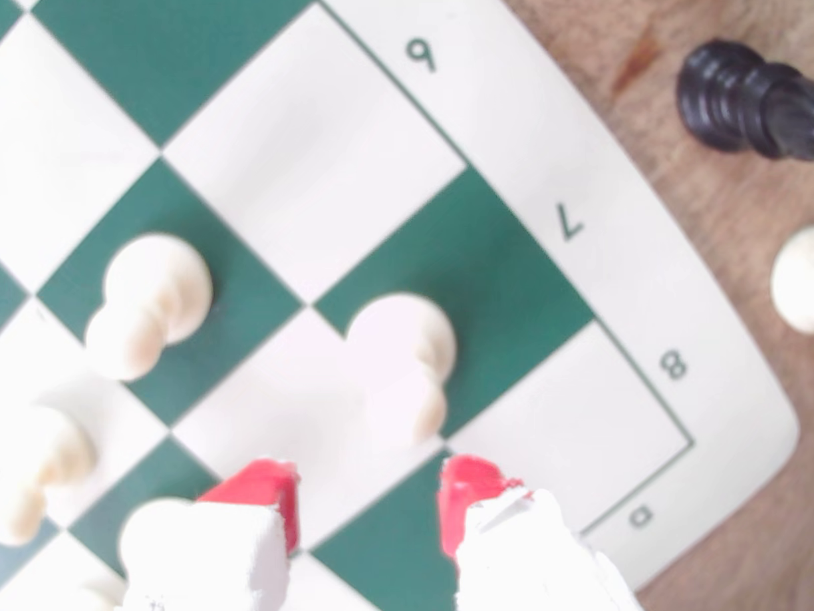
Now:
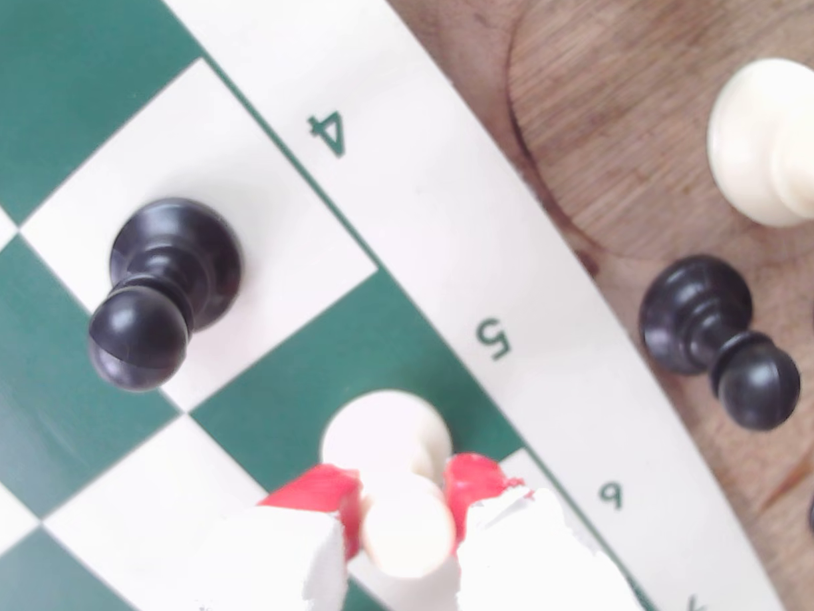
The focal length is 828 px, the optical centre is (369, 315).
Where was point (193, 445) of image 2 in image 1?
[32, 44]
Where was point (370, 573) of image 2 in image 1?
[189, 162]
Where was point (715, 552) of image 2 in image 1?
[568, 140]
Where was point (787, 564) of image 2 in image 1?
[676, 182]
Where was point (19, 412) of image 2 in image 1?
out of view
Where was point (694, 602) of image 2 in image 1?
[566, 215]
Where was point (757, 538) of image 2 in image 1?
[621, 136]
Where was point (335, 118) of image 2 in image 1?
out of view
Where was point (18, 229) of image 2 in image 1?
out of view
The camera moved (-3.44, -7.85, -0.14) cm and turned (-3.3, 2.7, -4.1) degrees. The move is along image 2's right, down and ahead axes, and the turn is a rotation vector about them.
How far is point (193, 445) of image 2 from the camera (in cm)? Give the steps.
Match in image 1: (32, 44)
Lens distortion: too large to triangulate
Estimated depth ≈ 12.1 cm
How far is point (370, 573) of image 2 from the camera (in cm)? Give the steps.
Match in image 1: (189, 162)
Lens distortion: too large to triangulate
Estimated depth ≈ 13.1 cm
